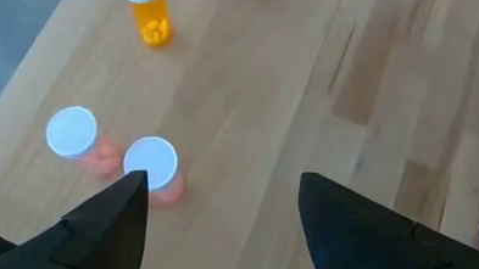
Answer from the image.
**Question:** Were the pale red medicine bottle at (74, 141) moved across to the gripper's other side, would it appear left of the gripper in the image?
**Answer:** no

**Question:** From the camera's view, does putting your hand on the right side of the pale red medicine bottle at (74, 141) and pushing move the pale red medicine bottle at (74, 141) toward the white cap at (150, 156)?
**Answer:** no

